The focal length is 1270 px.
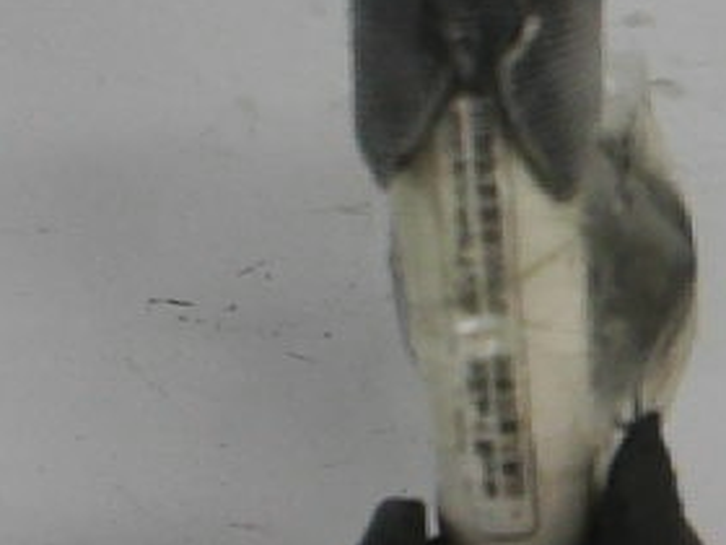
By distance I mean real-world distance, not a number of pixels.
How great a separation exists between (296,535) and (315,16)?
9.9 centimetres

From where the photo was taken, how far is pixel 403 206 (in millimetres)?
97

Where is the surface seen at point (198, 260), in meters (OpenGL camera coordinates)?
(-0.028, 0.002, -0.225)

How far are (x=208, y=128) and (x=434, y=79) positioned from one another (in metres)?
0.128

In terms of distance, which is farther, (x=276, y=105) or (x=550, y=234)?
(x=276, y=105)

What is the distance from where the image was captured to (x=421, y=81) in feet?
0.299

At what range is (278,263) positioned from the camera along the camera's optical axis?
22.3cm

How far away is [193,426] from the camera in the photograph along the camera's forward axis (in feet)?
0.785

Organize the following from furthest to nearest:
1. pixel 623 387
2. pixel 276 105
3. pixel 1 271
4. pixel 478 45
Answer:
pixel 1 271, pixel 276 105, pixel 623 387, pixel 478 45

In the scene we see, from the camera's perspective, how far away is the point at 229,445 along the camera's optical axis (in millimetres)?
240

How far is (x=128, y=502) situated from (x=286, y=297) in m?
0.055

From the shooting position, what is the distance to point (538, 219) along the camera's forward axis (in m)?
0.096

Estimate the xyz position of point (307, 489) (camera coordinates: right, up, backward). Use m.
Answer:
(-0.010, -0.041, -0.241)

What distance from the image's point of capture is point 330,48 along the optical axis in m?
0.206

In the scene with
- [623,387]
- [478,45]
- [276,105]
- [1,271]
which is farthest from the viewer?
[1,271]

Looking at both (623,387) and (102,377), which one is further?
(102,377)

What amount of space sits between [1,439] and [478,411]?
164 mm

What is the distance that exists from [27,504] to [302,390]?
0.197ft

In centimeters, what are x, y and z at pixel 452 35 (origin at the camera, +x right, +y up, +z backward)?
(0.6, 1.6, -8.9)

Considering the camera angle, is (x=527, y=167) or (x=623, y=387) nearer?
(x=527, y=167)

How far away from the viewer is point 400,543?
11.2 cm

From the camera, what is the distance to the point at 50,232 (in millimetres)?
228

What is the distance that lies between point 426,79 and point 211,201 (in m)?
0.133
